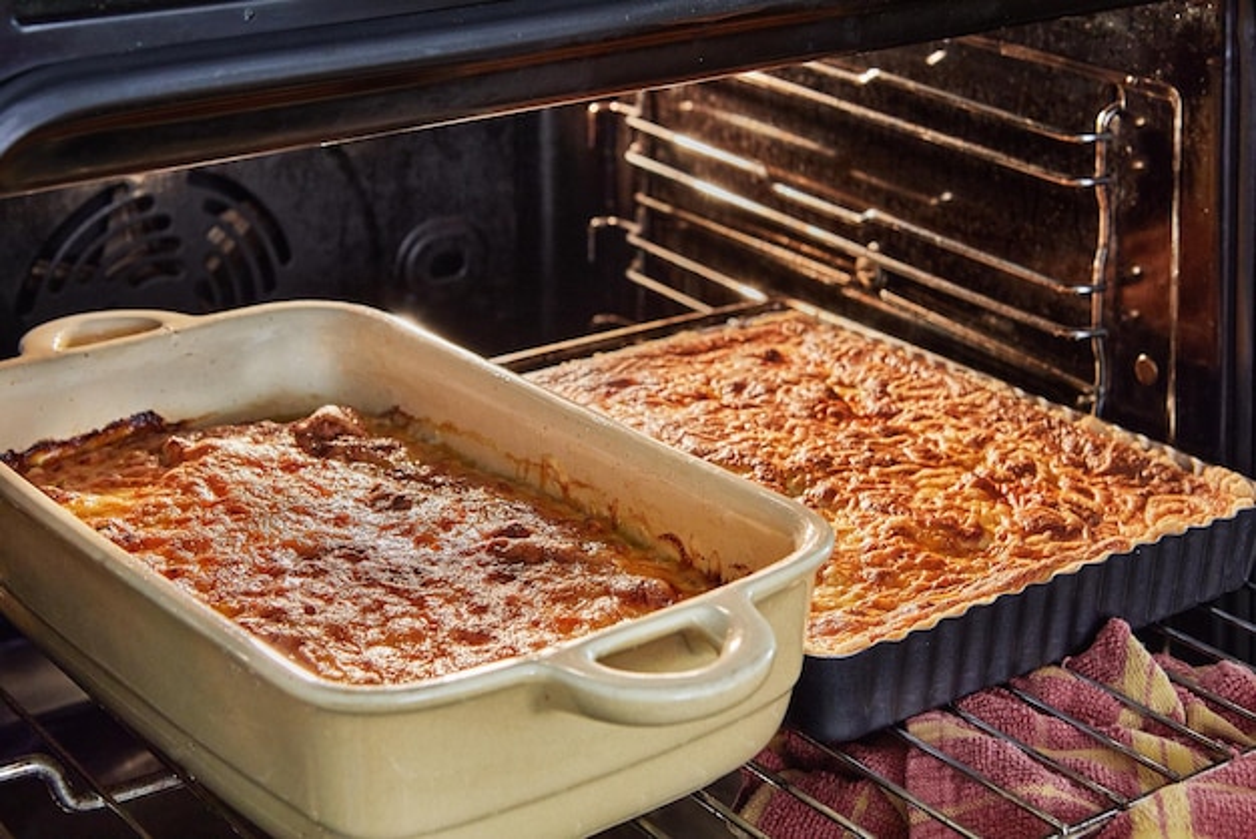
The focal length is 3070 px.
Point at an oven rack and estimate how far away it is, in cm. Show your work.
Location: (948, 209)
Opposite edges: (626, 161), (1176, 221)
Span in pixels = √((1176 - 626)² + (221 - 161)²) = 553 px
Real span ≈ 20.8 cm
Distance from the camera = focal length · real span / span in pixels = 3070 · 20.8 / 553 = 115.5 cm
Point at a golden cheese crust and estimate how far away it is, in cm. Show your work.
Location: (897, 462)
Opposite edges: (536, 372), (1246, 504)
Span in pixels = √((1246 - 536)² + (504 - 372)²) = 722 px
Real span ≈ 25.4 cm
Distance from the camera = focal length · real span / span in pixels = 3070 · 25.4 / 722 = 108.0 cm
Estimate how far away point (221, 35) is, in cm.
77.6
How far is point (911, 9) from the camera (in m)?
0.899
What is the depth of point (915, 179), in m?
1.155
